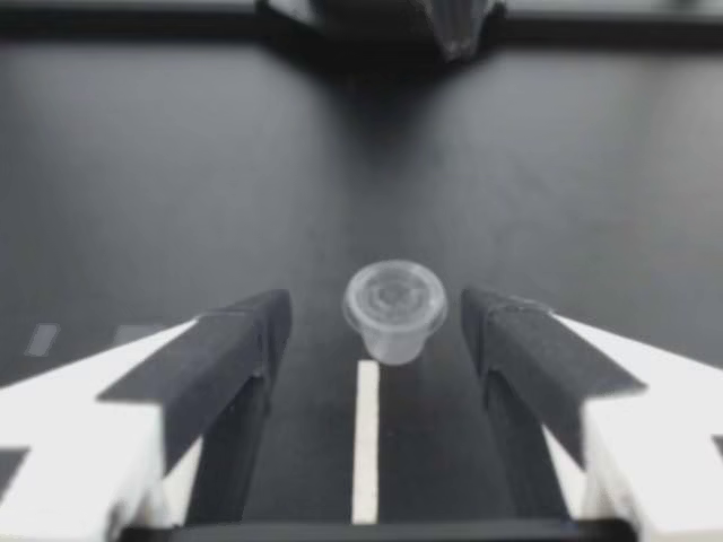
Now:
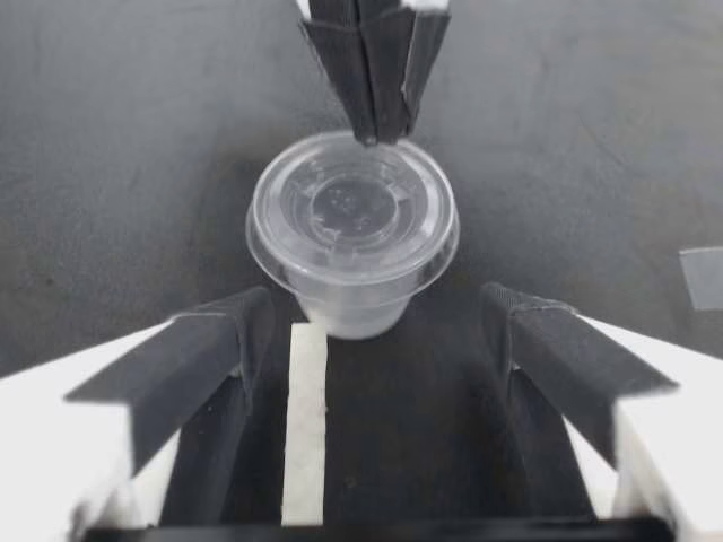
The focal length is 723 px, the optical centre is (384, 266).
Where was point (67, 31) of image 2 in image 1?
[236, 221]
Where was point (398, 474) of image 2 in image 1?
[413, 431]
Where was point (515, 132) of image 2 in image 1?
[477, 277]
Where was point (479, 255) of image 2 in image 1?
[456, 335]
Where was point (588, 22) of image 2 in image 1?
[518, 222]
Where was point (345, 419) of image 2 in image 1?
[386, 406]
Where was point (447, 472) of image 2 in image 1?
[437, 431]
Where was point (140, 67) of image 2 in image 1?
[277, 240]
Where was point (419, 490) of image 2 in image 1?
[423, 438]
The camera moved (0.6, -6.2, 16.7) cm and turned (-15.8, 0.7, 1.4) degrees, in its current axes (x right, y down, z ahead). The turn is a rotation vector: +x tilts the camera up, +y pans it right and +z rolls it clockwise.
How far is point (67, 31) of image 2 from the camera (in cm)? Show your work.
Same point in image 1: (236, 221)
Lens distortion: small
Without the rotation = (236, 221) rotated by (15.8, -0.7, -1.4) degrees = (214, 16)
Shift in x = 214 - 67 = 147 px
Pixels from centre = 214 - 384 = -170 px
Depth = (focal length * move right - pixels from centre * move ahead) / shift = (723 * 0.6 - (-170) * 16.7) / 147 = (433.8 - (-2839)) / 147 = 3272.8 / 147 = 22.3 cm
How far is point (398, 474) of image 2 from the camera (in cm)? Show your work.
Same point in image 1: (413, 431)
Lens distortion: small
Without the rotation = (413, 431) rotated by (15.8, -0.7, -1.4) degrees = (405, 228)
Shift in y = 228 - 474 = -246 px
Pixels from centre = 228 - 266 = -38 px
Depth = (focal length * move down - pixels from centre * move ahead) / shift = (723 * (-6.2) - (-38) * 16.7) / (-246) = (-4482.6 - (-634.6)) / (-246) = -3848 / (-246) = 15.6 cm
